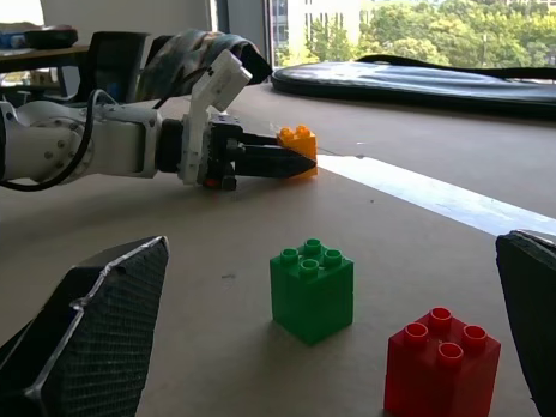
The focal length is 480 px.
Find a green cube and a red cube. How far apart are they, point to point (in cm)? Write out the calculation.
Green cube: pixel (313, 276), depth ≈ 22.4 cm
Red cube: pixel (443, 360), depth ≈ 16.3 cm
Difference in the image plane ≈ 4.6 cm
Depth difference = 22.4 - 16.3 = 6.1 cm
Total distance = √(difference in the image plane² + depth difference²) = √(4.6² + 6.1²) = 7.6 cm
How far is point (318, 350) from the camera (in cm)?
23.4
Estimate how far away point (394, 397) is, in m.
0.188
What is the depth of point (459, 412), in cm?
17.0
